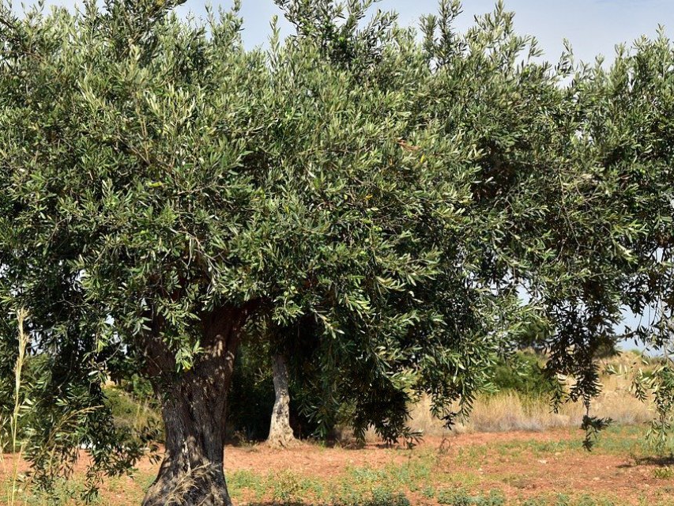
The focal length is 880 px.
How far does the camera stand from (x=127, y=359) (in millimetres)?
10657

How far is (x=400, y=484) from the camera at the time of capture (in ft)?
66.3

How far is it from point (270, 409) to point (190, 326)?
20.3 m

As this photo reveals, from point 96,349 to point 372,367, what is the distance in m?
3.42

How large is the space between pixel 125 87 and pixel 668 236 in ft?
24.8

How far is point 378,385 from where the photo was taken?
13.3 m

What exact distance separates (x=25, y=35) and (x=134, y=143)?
2435mm

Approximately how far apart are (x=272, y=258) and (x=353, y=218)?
98 cm

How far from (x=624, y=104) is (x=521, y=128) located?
172 centimetres

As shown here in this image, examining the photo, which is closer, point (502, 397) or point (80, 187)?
point (80, 187)

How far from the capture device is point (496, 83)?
11.3 metres

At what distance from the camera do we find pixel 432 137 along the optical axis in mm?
9912

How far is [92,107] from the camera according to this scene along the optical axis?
940 centimetres

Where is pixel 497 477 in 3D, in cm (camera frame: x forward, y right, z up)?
(2122, 387, -542)

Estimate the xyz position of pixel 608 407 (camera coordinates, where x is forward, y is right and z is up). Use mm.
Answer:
(35950, 11092, -6306)

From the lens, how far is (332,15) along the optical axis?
12.3 m

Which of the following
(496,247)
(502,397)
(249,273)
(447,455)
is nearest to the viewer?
(249,273)

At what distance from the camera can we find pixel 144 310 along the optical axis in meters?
9.76

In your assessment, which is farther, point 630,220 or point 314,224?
point 630,220

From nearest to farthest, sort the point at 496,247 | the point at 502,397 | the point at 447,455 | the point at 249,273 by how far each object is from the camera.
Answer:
the point at 249,273 → the point at 496,247 → the point at 447,455 → the point at 502,397

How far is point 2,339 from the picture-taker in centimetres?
1119

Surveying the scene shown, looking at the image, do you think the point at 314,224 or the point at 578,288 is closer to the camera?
the point at 314,224

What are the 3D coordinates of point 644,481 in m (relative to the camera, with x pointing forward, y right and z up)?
(20.13, 7.02, -5.21)
